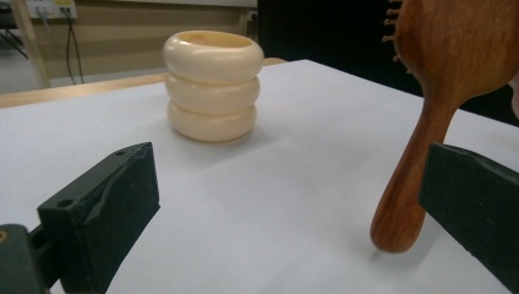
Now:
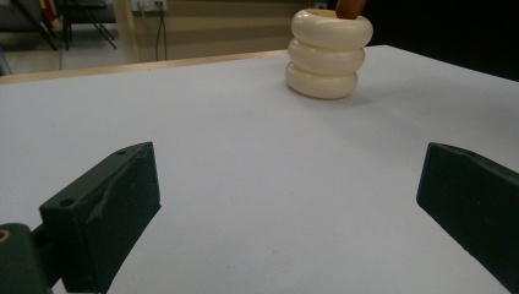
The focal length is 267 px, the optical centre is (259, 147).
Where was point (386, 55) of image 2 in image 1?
[304, 73]
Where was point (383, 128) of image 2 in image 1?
[282, 179]
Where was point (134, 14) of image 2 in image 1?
[33, 21]
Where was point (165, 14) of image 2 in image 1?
[75, 22]
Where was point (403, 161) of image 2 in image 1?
[296, 233]
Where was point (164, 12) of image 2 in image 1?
[73, 20]
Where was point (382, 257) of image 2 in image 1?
out of view
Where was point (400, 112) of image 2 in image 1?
[307, 151]
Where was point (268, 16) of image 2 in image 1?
[198, 24]
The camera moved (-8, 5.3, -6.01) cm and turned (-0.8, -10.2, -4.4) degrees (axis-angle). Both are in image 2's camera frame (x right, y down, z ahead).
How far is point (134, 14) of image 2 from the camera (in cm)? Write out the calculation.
Match in image 1: (33, 21)
Lens distortion: small
Corrected for the turn = (33, 21) rotated by (0.8, 10.2, 4.4) degrees = (112, 18)
Shift in x = 112 - 134 = -22 px
Pixels from centre = 112 - 259 = -147 px
Depth = (focal length · move right - pixels from centre · move ahead) / shift = (267 · (-8) - (-147) · (-6.01)) / (-22) = (-2136 - 883.47) / (-22) = -3019.47 / (-22) = 137.2 cm
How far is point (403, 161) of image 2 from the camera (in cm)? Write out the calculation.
Match in image 1: (296, 233)
Lens distortion: small
Corrected for the turn = (296, 233) rotated by (0.8, 10.2, 4.4) degrees = (339, 237)
Shift in y = 237 - 161 = 76 px
Pixels from centre = 237 - 147 = 90 px
Depth = (focal length · move down - pixels from centre · move ahead) / shift = (267 · 5.3 - 90 · (-6.01)) / 76 = (1415.1 - (-540.9)) / 76 = 1956 / 76 = 25.7 cm
